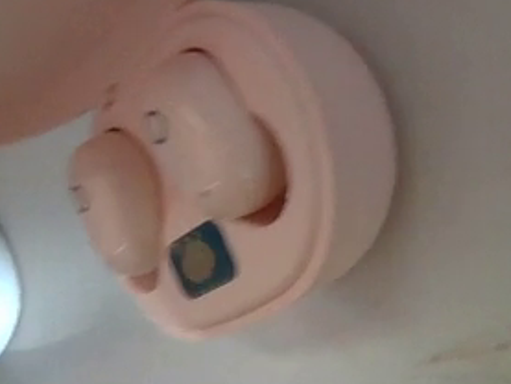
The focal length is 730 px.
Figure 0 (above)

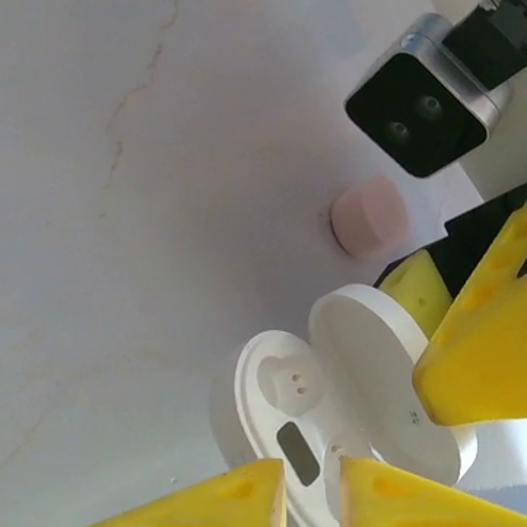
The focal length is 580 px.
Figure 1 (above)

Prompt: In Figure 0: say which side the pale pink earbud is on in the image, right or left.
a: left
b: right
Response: a: left

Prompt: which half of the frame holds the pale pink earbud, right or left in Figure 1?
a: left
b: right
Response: b: right

